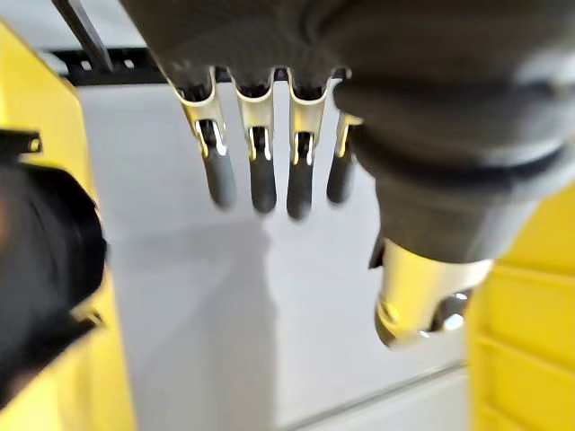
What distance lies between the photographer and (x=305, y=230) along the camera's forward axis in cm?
77.1

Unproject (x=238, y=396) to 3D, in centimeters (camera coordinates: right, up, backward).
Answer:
(-14.4, -45.5, -70.0)

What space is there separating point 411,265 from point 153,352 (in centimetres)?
68.8

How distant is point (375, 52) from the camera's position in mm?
67

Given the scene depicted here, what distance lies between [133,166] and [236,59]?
0.64 metres

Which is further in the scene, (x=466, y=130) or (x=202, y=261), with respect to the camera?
(x=202, y=261)

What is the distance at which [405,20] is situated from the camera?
5.6 centimetres

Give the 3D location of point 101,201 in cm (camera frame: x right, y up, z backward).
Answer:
(-41.1, 4.3, -58.0)

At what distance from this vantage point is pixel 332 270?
0.81 metres

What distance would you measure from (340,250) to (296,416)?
0.48 m

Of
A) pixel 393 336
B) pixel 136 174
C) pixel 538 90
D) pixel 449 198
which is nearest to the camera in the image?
pixel 538 90

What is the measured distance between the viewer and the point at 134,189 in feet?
1.99

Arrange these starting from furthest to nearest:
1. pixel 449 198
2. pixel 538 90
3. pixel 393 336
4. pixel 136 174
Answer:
pixel 136 174
pixel 393 336
pixel 449 198
pixel 538 90

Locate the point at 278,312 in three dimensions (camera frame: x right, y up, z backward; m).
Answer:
(-0.041, -0.251, -0.742)

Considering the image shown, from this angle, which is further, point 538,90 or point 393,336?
point 393,336

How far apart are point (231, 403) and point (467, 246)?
30.79 inches

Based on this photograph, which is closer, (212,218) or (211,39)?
(211,39)

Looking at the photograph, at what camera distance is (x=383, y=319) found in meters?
0.16

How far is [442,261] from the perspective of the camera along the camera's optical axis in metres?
0.11

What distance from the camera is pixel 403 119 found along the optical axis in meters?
0.08

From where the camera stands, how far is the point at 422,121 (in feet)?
0.24

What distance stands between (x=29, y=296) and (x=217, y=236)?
0.49m

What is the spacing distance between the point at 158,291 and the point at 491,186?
26.82 inches
